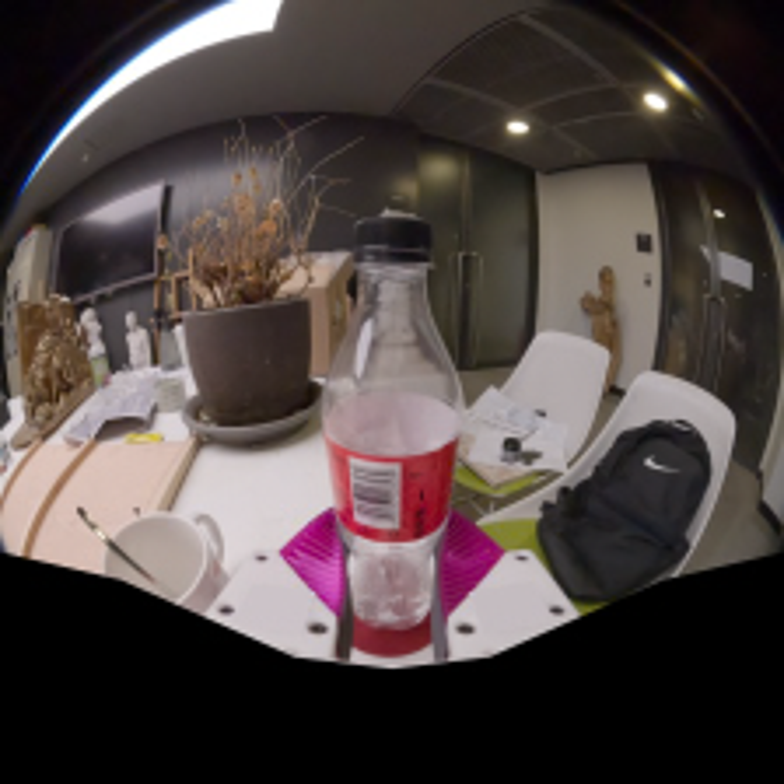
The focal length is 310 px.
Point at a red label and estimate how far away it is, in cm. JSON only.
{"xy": [379, 498], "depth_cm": 10.0}
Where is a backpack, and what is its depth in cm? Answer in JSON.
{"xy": [607, 537], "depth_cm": 43.2}
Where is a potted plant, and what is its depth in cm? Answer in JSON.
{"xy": [246, 337], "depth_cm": 37.9}
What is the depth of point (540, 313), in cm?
358.0
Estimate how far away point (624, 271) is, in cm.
229.9
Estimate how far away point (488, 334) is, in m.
3.40
